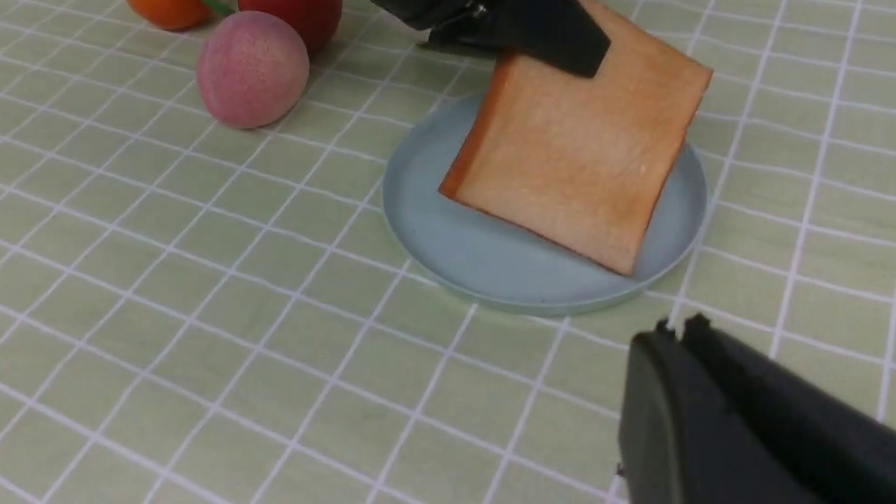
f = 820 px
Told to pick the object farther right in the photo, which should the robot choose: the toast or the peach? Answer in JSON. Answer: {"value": "the toast"}
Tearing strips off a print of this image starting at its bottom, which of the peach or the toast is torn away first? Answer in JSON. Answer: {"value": "the toast"}
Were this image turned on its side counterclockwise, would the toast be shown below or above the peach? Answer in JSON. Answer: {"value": "above"}
